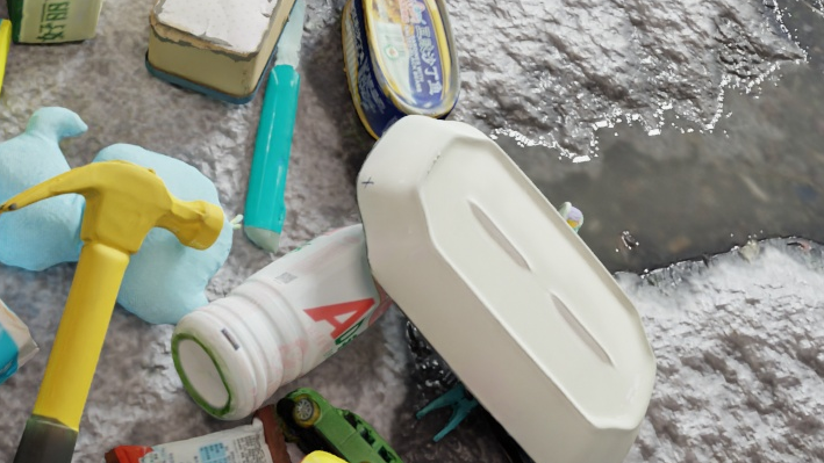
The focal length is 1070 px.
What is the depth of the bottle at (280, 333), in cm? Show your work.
Edges: (183, 387), (371, 271)
True size ~ 13.8 cm
Apparent size = sqrt((371 - 183)**2 + (387 - 271)**2) = 221 px
Depth = focal length * true size / apparent size = 1070 * 13.8 / 221 = 66.8 cm
